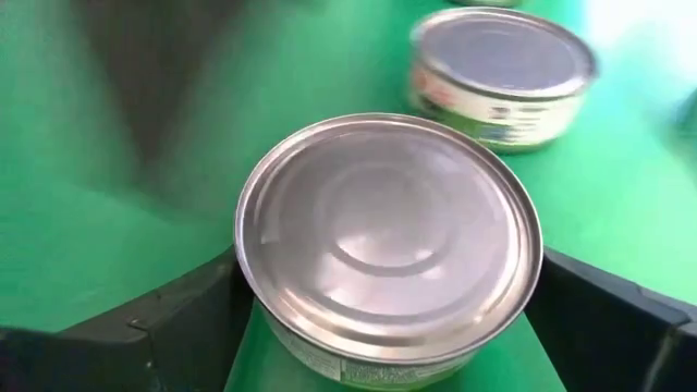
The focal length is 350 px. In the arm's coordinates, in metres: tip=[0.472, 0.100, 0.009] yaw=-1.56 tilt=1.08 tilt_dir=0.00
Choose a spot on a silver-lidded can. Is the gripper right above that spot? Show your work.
Silver-lidded can: pixel (389, 235)
Where the gripper would land: (385, 257)
Gap right in the picture ≈ 0.000 m
Gap up in the picture ≈ -0.003 m
Picture right, in the arm's axes = (cos(yaw), sin(yaw)) = (cos(-1.56), sin(-1.56)) = (0.011, -1.000)
Picture up, in the arm's axes = (-sin(yaw), cos(yaw)) = (1.000, 0.011)
Move = gap right × picture right + gap up × picture up = 0.000 × (0.011, -1.000) + (-0.003) × (1.000, 0.011) = (-0.003, 0.000) m
Goal = tip + move = (0.472, 0.100) + (-0.003, 0.000) = (0.469, 0.100) m
Length of the move = √((-0.003)² + 0.000²) = 0.003 m
Lined up (within 0.02 m)? 0.003 < 0.02, so yes
